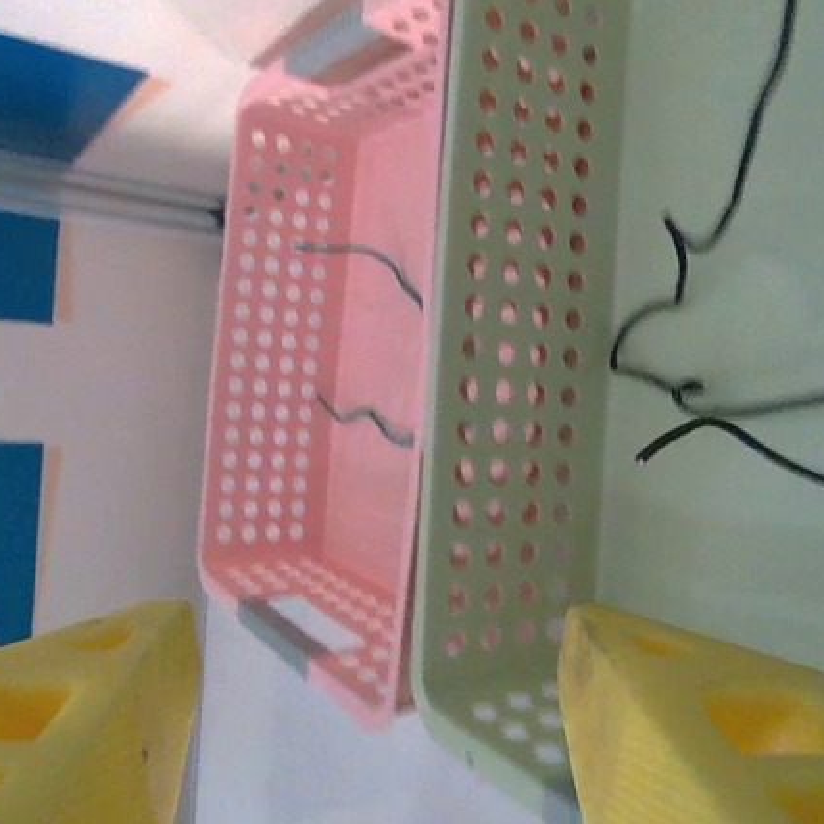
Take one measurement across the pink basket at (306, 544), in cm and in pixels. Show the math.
True span ≈ 29.7 cm
Edge pixels: (302, 673), (339, 15)
Span in the image = √((339 - 302)² + (673 - 15)²) = 659 px
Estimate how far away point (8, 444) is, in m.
0.675
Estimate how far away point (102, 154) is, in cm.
63.0
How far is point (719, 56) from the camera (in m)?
0.265
